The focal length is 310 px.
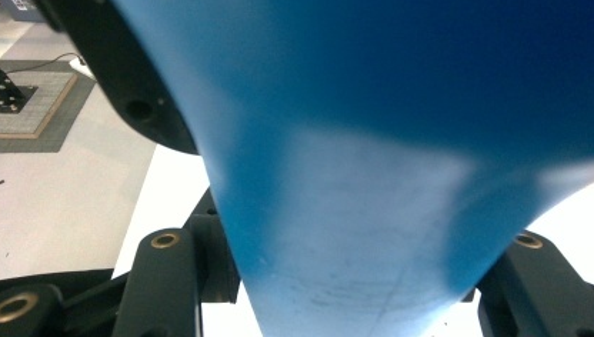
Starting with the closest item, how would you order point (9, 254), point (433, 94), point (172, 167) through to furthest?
1. point (433, 94)
2. point (172, 167)
3. point (9, 254)

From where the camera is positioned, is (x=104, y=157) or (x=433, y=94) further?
(x=104, y=157)

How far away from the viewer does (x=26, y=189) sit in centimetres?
112.0

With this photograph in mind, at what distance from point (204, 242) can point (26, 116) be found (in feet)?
5.527

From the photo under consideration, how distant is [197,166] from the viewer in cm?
36.2

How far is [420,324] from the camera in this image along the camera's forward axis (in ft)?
0.270

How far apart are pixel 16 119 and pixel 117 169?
53.5 centimetres

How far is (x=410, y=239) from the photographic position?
0.051 m

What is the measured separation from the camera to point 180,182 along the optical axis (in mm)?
345

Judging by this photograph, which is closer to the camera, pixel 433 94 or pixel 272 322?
pixel 433 94

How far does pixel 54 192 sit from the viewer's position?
1119 mm

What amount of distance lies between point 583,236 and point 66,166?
1.480 meters

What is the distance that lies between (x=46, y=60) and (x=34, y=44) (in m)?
0.189

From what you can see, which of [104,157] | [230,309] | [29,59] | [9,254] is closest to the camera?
[230,309]

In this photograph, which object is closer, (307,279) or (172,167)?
(307,279)

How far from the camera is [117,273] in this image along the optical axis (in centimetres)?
27.8

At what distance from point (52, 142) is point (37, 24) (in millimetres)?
1025

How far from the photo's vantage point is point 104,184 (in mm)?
1152

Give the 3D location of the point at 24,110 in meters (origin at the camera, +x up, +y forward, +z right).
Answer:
(0.250, 1.323, -1.177)

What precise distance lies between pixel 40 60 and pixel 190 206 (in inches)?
71.56

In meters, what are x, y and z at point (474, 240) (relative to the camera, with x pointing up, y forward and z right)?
(-0.012, 0.054, 0.031)

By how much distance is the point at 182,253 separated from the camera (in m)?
0.067

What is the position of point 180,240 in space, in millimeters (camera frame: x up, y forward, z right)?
(-16, 71, -27)
